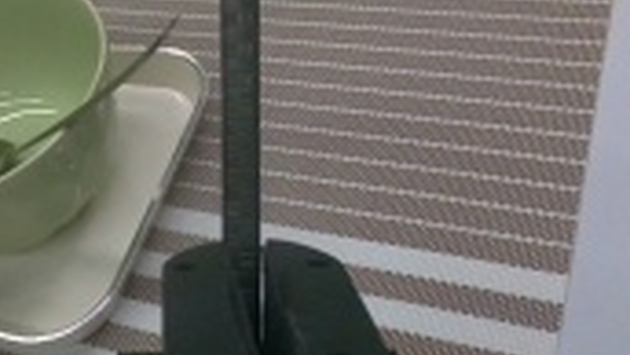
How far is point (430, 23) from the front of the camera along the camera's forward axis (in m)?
0.37

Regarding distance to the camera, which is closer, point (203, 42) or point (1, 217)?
point (1, 217)

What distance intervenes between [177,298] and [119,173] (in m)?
0.25

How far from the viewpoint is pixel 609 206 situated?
0.30 metres

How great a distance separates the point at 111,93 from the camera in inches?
11.48

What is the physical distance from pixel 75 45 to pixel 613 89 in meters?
0.21

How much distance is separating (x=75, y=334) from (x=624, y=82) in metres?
0.23

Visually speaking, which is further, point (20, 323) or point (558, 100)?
point (558, 100)

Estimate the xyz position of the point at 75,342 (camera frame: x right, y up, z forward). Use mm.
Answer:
(-90, -62, 285)

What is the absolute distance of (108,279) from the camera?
29.9 centimetres

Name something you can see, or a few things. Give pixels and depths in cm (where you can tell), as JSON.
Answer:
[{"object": "black chopstick", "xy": [243, 64]}, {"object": "striped placemat", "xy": [426, 96], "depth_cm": 34.4}]

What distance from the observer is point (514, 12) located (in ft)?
1.21

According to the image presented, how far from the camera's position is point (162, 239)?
1.026ft

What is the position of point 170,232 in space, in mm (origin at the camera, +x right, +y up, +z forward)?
(-58, -22, 315)

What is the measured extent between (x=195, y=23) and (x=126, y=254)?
0.491ft

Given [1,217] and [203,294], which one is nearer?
[203,294]

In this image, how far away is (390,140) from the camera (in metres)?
0.33

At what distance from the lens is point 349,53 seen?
368mm
